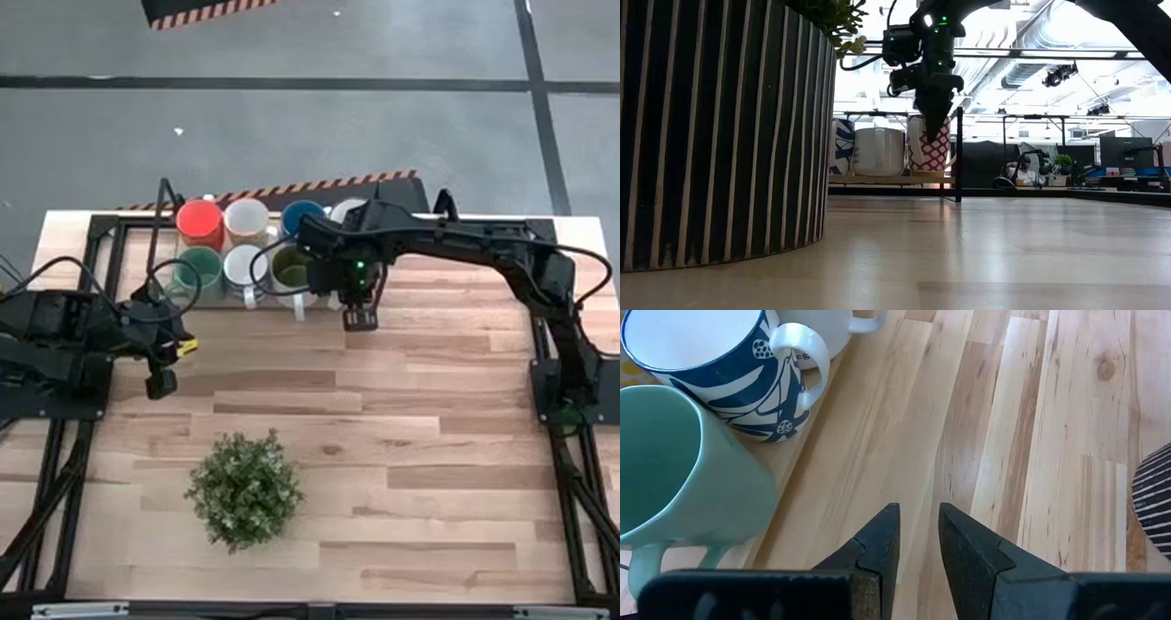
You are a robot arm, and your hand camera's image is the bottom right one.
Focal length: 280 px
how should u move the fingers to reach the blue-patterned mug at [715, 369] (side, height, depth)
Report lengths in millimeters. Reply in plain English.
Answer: In gripper coordinates, the offset from the fingertips to the blue-patterned mug at [715, 369] is 110 mm left, 54 mm up and 63 mm forward.
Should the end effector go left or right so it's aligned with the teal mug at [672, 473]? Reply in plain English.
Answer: To reach the teal mug at [672, 473], the hand has to go left.
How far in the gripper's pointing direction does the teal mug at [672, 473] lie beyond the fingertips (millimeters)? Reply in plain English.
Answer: Counting only the direction the gripper points, the teal mug at [672, 473] is ahead of the jaw tips by 90 mm.
